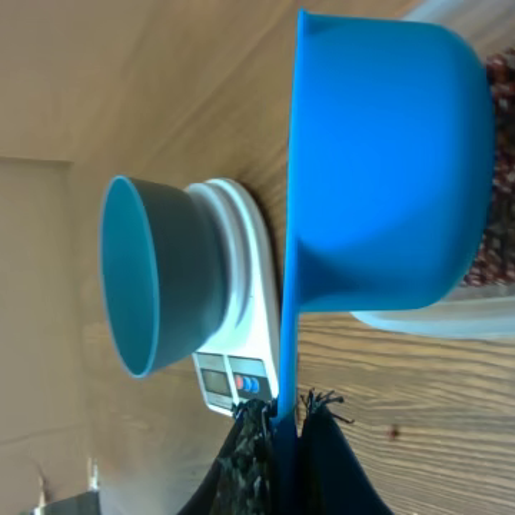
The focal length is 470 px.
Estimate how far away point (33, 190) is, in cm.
106.9
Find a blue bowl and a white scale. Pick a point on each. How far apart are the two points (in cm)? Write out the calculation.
Blue bowl: at (162, 263), depth ≈ 32.1 cm
White scale: at (235, 358), depth ≈ 41.2 cm
Offset in the image plane ≈ 9.3 cm
Depth offset = 41.2 − 32.1 = 9.1 cm
Total distance = √(offset in the image plane² + depth offset²) = √(9.3² + 9.1²) = 13.0 cm
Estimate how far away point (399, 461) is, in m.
0.288
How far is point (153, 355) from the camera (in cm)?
33.9
